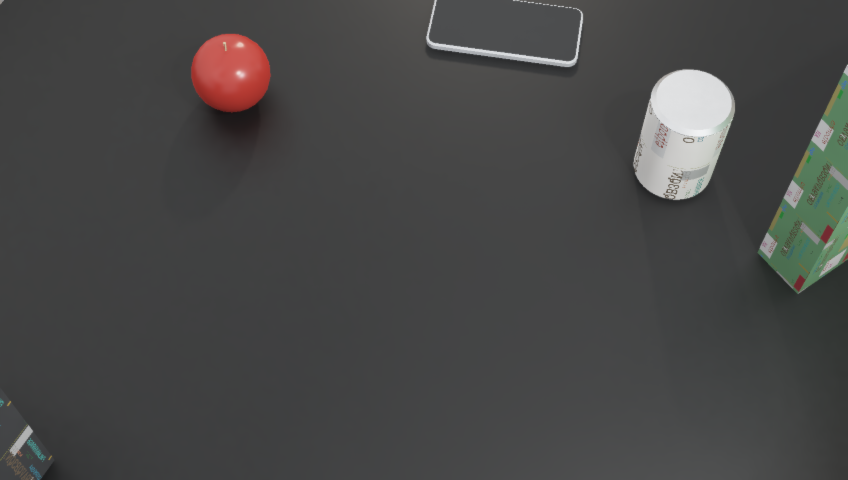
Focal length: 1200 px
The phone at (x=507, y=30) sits 122.8 centimetres from the camera.
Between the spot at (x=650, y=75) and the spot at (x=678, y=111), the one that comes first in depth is the spot at (x=678, y=111).
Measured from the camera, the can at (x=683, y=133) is 104.1 centimetres away.
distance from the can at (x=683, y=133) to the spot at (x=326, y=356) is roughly 36.6 centimetres
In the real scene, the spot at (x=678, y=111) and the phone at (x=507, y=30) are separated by 24.7 centimetres, point to point.
